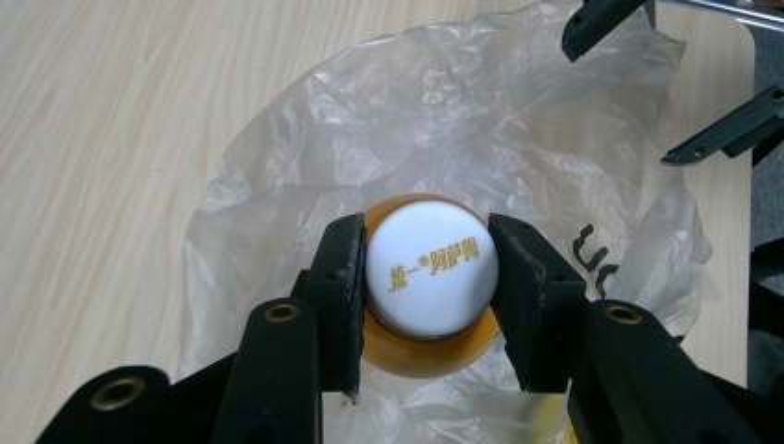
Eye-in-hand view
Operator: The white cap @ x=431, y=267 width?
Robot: 3.0 centimeters
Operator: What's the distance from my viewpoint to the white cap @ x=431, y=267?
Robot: 9.1 centimeters
